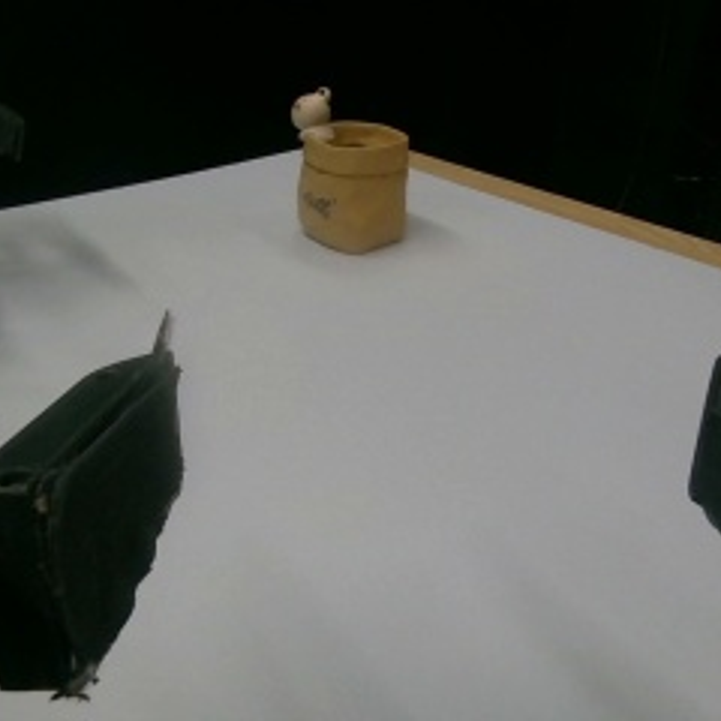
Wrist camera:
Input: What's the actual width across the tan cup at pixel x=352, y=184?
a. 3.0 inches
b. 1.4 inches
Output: a
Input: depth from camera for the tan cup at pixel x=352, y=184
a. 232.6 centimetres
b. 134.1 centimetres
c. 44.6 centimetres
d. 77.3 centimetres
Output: c
